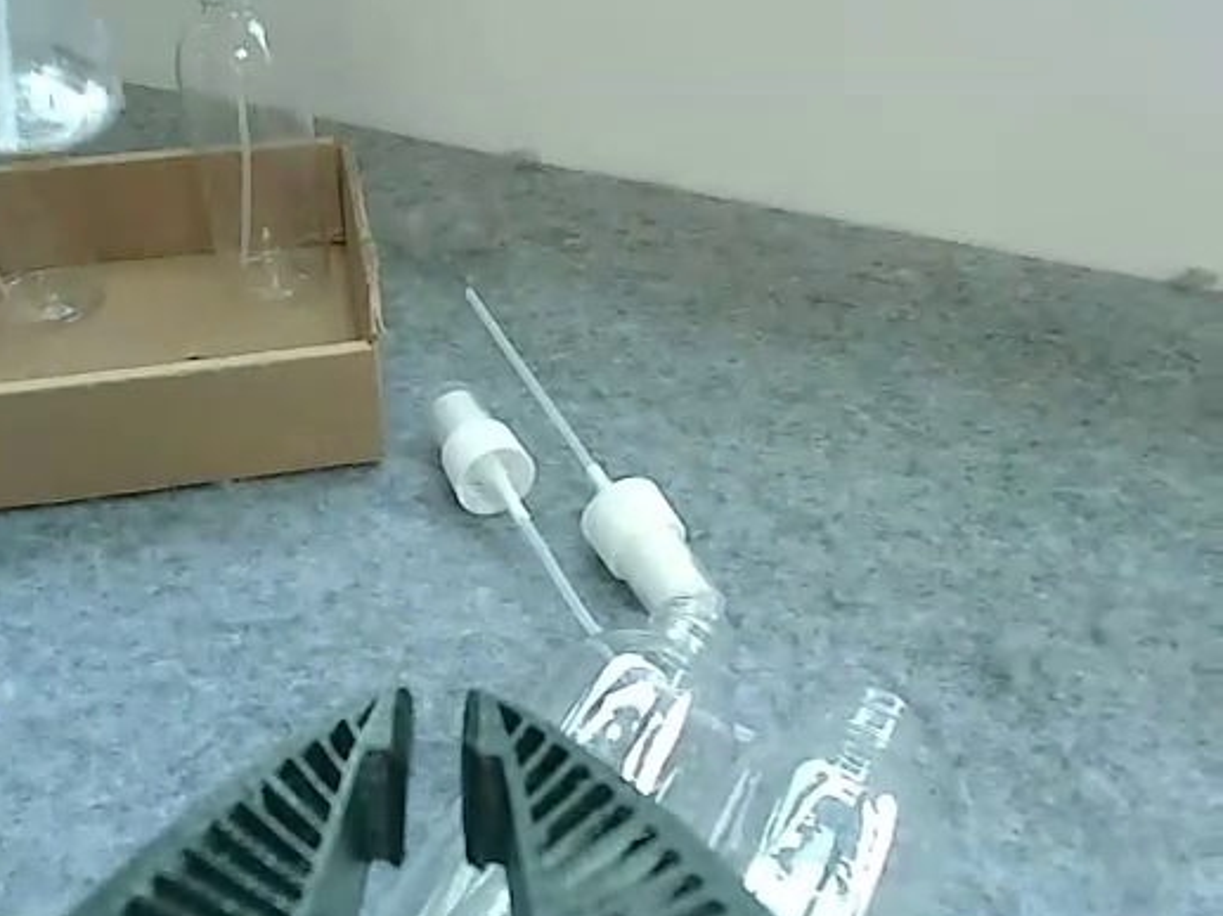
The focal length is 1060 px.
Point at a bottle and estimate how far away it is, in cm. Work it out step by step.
Pixel: (242, 102)
Edge pixels: (187, 133), (305, 106)
Size in the image = sqrt((305 - 187)**2 + (133 - 106)**2) = 121 px
Physical size ~ 4.0 cm
Depth = focal length * physical size / size in the image = 1060 * 4.0 / 121 = 35.0 cm
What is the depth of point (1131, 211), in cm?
38.0
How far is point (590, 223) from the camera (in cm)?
43.2
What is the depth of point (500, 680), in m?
0.25
